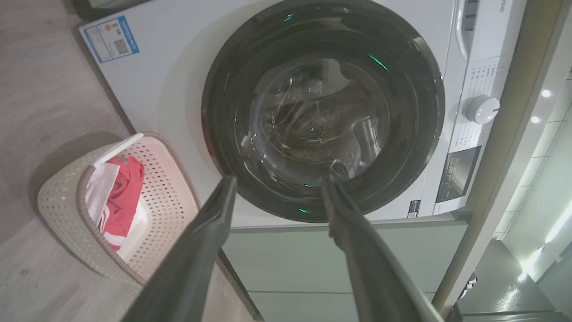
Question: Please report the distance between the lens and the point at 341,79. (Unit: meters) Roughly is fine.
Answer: 0.44 m.

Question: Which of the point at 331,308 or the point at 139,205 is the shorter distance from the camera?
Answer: The point at 139,205.

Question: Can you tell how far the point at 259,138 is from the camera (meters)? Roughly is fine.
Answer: 0.54 m.

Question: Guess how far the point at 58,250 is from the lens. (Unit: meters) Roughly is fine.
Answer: 0.39 m.

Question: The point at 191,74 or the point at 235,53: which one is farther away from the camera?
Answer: The point at 191,74.

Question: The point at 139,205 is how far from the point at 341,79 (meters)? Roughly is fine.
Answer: 0.58 m.

